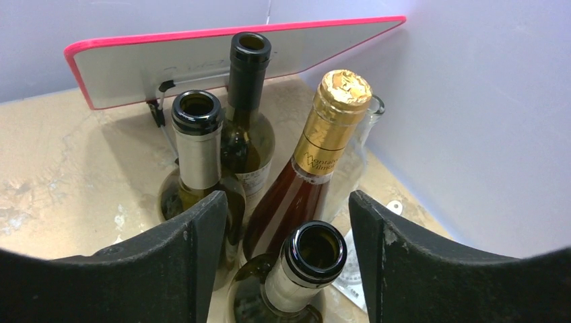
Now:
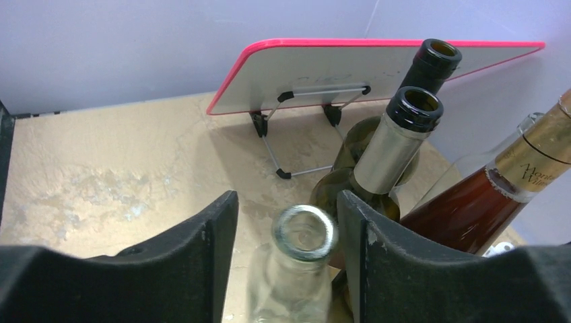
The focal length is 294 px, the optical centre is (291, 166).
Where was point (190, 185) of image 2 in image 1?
[81, 187]
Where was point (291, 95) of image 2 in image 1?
[172, 84]
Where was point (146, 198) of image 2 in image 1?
[28, 208]
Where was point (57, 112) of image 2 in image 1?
out of view
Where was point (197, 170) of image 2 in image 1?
[88, 170]
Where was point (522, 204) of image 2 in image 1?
[324, 185]
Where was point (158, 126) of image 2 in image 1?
[40, 127]
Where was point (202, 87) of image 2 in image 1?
hidden
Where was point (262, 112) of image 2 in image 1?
[157, 101]
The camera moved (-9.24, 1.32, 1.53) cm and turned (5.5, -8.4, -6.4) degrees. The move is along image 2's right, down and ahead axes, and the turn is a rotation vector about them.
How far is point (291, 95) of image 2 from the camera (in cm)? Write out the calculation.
Same point in image 1: (172, 84)
Lens distortion: small
With the camera's turn undone = (172, 84) rotated by (-5.5, 8.4, 6.4) degrees = (229, 107)
Shift in x = 229 - 291 = -62 px
Pixels from centre = 229 - 291 = -62 px
Depth = (focal length · move right - pixels from centre · move ahead) / shift = (294 · (-9.24) - (-62) · 1.53) / (-62) = (-2716.56 - (-94.86)) / (-62) = -2621.7 / (-62) = 42.3 cm
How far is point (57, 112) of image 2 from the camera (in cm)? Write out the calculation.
Same point in image 1: out of view, so can't triangulate
Estimated depth ≈ 51.6 cm
